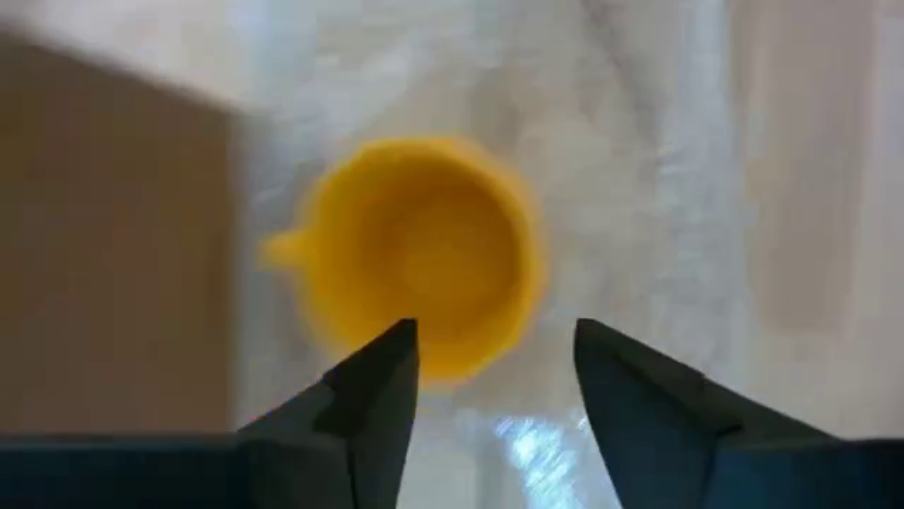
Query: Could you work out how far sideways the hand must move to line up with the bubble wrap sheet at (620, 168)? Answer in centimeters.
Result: right: 8.4 centimeters
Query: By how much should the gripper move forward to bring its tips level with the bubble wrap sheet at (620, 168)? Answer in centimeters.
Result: 16.9 centimeters
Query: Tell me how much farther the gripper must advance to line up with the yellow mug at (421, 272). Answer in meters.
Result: 0.153 meters
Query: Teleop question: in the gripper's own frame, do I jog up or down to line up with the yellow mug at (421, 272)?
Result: down
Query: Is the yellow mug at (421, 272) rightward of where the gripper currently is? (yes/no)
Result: no
